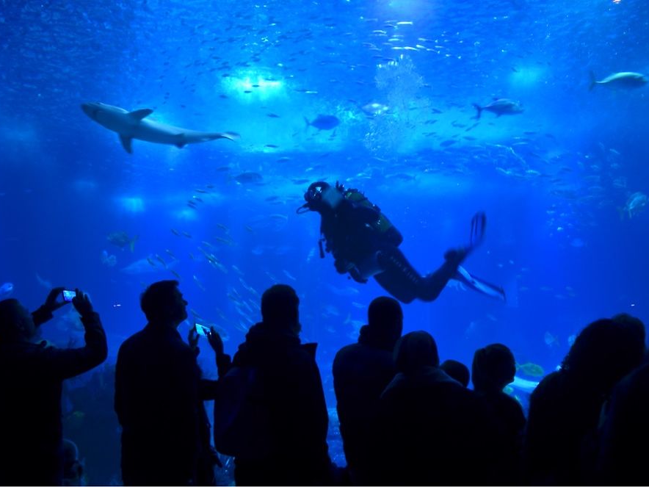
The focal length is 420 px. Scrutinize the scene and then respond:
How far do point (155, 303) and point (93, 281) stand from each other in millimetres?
51452

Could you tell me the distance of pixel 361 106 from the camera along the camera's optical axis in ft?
58.9

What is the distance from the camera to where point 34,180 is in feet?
90.2

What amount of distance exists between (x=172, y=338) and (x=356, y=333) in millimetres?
32440

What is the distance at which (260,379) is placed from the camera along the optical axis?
2.65m

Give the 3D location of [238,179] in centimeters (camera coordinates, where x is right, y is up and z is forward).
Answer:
(-359, 265, 1746)

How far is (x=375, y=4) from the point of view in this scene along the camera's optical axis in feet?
38.2

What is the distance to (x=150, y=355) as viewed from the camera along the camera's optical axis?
2.90m

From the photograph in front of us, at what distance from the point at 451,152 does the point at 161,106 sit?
15791mm

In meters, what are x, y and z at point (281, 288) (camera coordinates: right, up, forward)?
(-0.30, -0.31, 2.96)

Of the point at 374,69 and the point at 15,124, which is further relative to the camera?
the point at 15,124

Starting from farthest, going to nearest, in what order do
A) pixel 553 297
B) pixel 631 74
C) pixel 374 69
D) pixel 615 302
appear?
pixel 553 297 → pixel 615 302 → pixel 374 69 → pixel 631 74

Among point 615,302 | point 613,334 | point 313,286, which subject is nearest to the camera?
point 613,334

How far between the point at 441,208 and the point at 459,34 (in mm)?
28440

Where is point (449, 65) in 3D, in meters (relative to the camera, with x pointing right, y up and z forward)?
(4.40, 6.25, 14.97)

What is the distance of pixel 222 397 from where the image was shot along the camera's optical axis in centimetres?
266

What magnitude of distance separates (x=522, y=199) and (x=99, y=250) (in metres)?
45.3

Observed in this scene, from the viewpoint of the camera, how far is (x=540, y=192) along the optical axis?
34441 millimetres

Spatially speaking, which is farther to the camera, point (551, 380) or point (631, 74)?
point (631, 74)

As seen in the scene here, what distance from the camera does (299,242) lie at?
5003 centimetres

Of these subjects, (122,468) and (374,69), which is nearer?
(122,468)

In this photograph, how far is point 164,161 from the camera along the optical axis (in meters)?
24.6

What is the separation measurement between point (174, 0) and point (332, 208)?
29.8 feet
